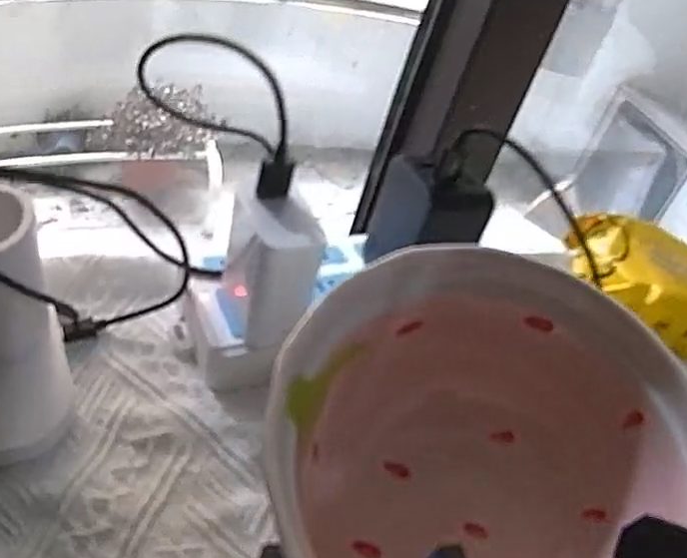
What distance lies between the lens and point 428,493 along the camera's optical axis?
163mm

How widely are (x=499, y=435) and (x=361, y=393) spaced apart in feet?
0.152

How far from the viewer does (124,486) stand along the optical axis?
219 mm

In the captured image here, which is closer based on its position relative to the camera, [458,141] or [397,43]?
[458,141]

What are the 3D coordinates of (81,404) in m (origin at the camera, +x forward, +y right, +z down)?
(0.243, -0.114, 0.050)

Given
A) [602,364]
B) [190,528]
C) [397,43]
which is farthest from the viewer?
[397,43]

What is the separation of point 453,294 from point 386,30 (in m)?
0.469

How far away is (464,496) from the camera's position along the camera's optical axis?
16.4 centimetres

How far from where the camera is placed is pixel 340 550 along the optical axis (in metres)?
0.143

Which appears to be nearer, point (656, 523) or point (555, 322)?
point (656, 523)

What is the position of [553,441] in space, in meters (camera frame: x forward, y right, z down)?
(0.169, 0.063, 0.046)

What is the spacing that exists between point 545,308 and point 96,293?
8.50 inches

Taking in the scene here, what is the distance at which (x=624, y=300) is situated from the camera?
0.320 meters

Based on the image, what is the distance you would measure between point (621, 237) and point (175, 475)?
28.6 cm

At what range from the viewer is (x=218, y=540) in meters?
0.212

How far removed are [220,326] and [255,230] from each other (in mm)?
55

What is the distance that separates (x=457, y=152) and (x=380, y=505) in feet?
0.541

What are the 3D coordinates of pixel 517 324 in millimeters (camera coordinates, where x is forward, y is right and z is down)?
(169, 49, 12)

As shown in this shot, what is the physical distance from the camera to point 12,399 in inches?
8.82

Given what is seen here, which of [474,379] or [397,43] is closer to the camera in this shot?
[474,379]

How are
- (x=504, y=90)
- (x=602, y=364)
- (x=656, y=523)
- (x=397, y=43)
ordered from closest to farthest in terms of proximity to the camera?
(x=656, y=523) < (x=602, y=364) < (x=504, y=90) < (x=397, y=43)

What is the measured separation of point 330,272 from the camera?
315 mm

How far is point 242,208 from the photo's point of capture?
0.244m
